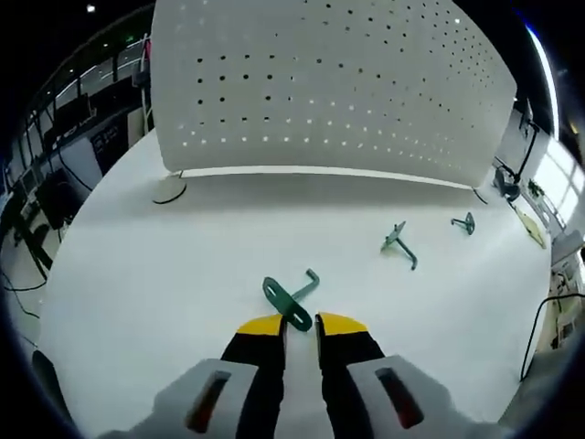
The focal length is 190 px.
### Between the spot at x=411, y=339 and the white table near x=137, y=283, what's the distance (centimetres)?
23.4 cm

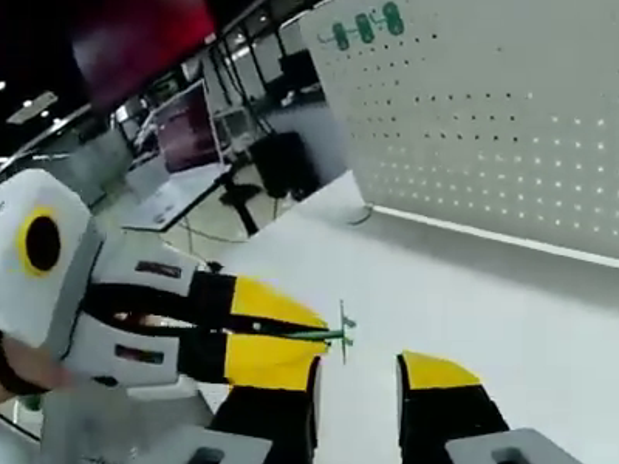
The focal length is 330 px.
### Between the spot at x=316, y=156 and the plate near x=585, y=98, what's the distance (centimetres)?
256.9 cm

